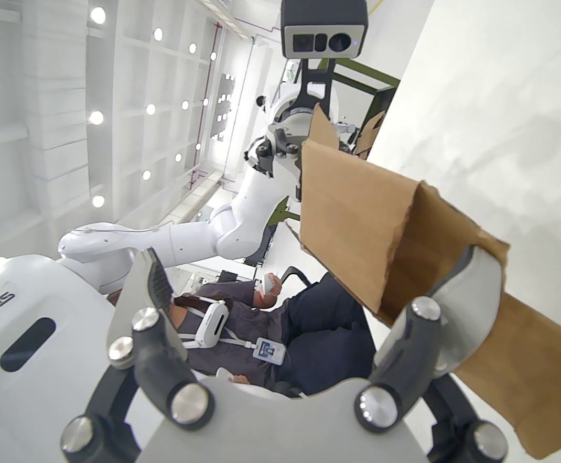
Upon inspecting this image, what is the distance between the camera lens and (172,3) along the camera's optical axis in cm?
475.7

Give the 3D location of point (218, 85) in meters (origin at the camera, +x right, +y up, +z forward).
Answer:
(-1.617, 3.764, 6.428)

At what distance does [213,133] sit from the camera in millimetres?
6721

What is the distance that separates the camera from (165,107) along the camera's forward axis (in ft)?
18.52

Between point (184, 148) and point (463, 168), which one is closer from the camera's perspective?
point (463, 168)

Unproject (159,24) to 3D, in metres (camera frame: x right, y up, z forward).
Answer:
(-2.349, 3.967, 4.678)

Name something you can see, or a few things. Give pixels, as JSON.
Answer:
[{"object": "carton", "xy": [356, 219]}]

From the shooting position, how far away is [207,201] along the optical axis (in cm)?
658.7

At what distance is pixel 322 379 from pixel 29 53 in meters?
5.00

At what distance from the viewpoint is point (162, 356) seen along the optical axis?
71 mm

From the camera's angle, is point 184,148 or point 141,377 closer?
point 141,377

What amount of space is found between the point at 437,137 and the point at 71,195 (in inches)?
218.67

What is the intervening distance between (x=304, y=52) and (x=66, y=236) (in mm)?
537

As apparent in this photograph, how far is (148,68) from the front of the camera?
4865 mm

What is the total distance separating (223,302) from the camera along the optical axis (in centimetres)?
97.5

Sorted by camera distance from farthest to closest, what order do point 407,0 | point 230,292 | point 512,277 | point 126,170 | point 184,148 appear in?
1. point 184,148
2. point 126,170
3. point 407,0
4. point 230,292
5. point 512,277

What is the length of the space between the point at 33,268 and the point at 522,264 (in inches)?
22.52

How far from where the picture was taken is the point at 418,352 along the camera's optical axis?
6.6 centimetres
